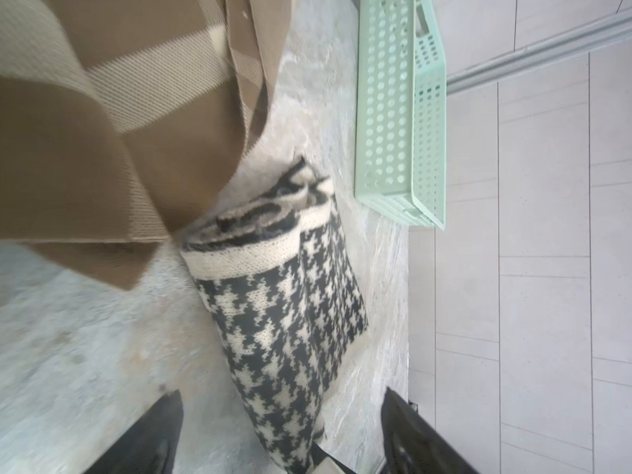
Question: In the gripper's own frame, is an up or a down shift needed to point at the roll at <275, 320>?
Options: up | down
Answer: down

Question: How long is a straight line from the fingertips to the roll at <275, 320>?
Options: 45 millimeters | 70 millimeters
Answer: 70 millimeters

